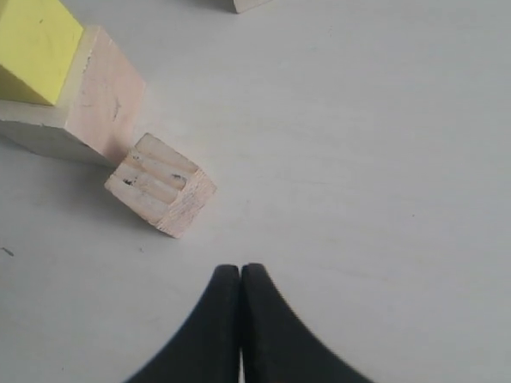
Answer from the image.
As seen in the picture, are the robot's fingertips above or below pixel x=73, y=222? below
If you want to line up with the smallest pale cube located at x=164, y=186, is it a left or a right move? left
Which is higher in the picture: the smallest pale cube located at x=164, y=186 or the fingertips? the smallest pale cube located at x=164, y=186
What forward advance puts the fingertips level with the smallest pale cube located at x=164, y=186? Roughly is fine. 16 cm
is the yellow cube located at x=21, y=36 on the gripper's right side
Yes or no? no
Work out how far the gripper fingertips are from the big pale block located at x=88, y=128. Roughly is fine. 22 cm
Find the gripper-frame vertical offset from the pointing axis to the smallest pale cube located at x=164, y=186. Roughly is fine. down by 3 cm
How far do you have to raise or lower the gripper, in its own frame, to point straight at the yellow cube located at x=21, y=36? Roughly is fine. up by 6 cm
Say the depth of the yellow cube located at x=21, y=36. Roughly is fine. 25 cm
